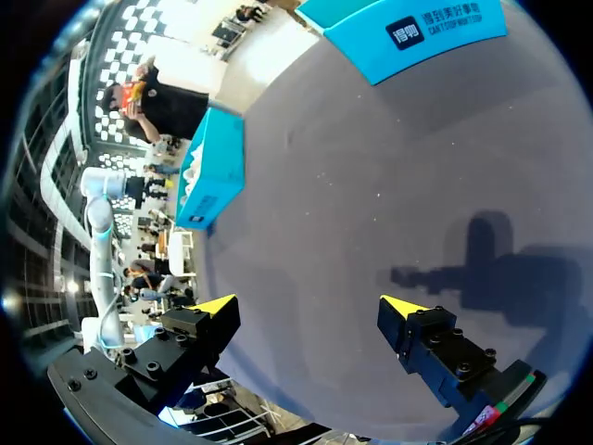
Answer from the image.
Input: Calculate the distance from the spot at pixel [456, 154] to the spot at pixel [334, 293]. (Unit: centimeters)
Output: About 27.2 cm
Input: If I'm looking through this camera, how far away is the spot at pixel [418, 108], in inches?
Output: About 8.5 in
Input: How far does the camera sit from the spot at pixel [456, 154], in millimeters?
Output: About 184 mm
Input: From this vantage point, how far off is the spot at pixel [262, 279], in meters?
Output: About 0.432 m
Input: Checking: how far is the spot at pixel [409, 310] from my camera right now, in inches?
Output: About 3.3 in
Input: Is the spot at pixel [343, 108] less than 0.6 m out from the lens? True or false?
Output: True
